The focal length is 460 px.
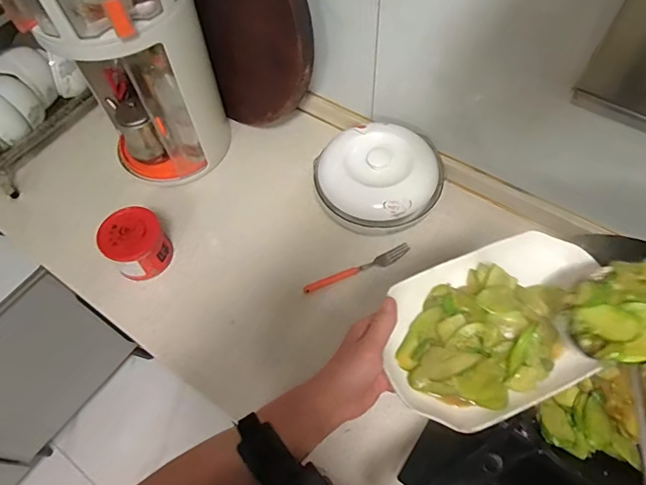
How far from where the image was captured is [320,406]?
440 millimetres

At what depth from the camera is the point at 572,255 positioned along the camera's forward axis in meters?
0.513

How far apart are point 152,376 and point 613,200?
131.8 cm

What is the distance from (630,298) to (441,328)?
176mm

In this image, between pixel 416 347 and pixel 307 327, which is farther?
pixel 307 327

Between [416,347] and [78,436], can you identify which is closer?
[416,347]

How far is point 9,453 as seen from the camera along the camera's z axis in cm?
109.2

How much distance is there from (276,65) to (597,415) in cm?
70.1

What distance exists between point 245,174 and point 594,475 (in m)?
0.704

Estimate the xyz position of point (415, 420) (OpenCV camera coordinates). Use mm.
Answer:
(131, 254, 652)

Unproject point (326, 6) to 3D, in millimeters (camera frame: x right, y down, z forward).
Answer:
(6, -399, 774)

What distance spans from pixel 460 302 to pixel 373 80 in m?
0.488

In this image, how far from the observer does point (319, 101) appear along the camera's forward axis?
3.206 ft

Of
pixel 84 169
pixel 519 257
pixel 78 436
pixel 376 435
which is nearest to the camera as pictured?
pixel 519 257

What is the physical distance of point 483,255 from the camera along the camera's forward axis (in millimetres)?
519

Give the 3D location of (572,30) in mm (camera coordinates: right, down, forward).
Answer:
(334, -283, 611)

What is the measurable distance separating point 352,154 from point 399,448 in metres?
0.458

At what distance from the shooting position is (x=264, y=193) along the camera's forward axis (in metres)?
0.851

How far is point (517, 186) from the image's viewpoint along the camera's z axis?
2.613ft

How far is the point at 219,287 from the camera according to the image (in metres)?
0.778

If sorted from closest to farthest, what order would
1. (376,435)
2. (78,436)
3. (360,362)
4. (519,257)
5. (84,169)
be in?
1. (360,362)
2. (519,257)
3. (376,435)
4. (84,169)
5. (78,436)

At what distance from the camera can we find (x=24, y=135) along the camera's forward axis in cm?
85.8
